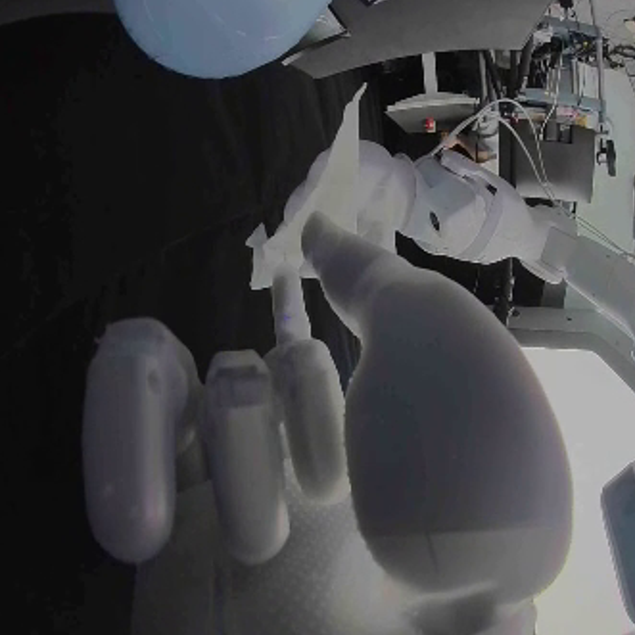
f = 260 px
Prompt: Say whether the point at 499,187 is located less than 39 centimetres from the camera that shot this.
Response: yes

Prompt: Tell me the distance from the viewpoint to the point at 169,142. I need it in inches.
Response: 23.3 inches

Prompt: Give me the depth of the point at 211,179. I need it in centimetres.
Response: 73.7 centimetres

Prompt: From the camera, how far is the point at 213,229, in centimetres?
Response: 76.3 centimetres

